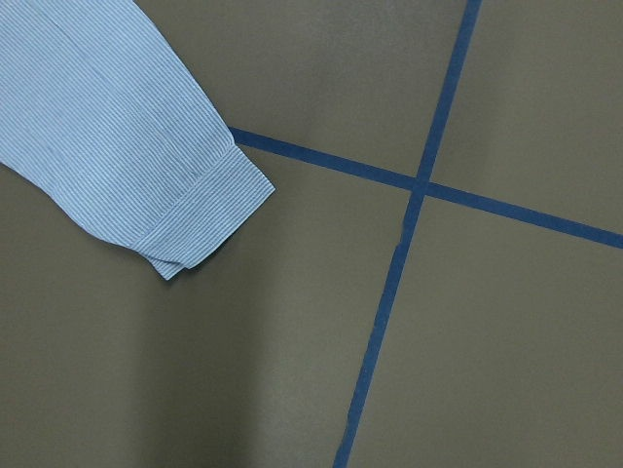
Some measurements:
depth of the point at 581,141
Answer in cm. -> 33 cm
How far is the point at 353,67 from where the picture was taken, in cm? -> 32 cm
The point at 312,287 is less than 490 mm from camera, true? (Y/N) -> Y
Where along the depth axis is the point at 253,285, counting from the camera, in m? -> 0.34 m
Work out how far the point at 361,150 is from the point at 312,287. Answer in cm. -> 11 cm
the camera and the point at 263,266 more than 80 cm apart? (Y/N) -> N
